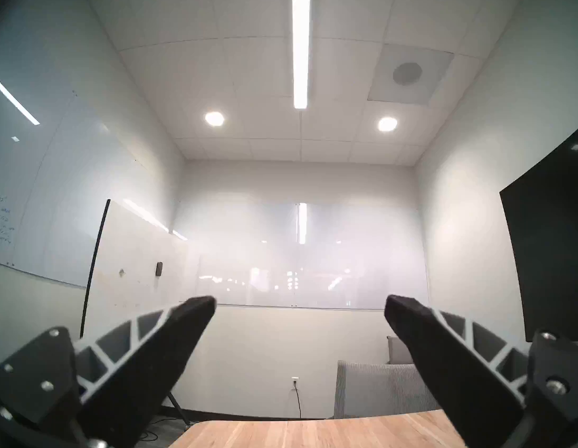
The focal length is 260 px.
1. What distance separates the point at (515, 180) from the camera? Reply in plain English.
Roughly 1.35 metres.
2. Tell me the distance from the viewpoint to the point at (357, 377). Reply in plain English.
Around 1.13 metres.
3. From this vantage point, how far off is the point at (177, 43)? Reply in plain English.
About 1.89 metres.
